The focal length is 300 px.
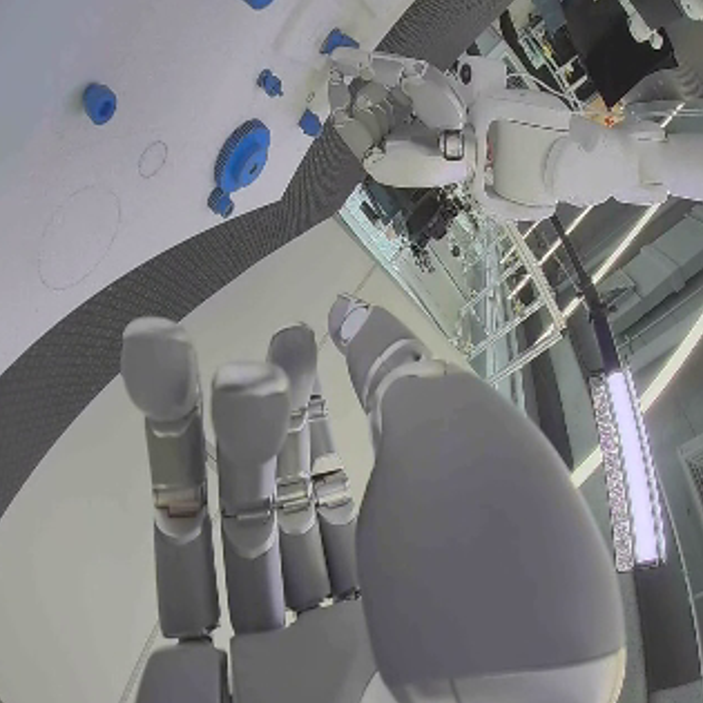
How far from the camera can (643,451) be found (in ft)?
1.387

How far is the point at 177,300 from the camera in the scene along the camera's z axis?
14.21 inches

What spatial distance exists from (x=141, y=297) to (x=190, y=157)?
13.5 centimetres

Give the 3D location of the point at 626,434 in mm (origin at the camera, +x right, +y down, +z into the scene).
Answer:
(591, 117, 468)

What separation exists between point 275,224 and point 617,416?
2.523 feet

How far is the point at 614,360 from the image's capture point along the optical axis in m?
0.544

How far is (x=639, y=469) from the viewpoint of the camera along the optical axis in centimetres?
41.8

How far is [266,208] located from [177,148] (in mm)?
246

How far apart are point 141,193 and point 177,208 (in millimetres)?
55

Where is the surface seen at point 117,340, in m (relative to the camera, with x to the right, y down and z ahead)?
(-0.247, -0.020, 0.270)

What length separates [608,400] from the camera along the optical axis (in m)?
0.527

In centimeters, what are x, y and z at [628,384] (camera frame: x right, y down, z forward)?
(61.9, 3.2, 49.8)

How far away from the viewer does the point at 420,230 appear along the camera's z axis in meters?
2.202

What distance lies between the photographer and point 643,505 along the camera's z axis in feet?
1.258

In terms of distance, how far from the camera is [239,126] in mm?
237

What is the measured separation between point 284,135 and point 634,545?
31.21 inches

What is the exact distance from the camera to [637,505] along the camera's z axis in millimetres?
394
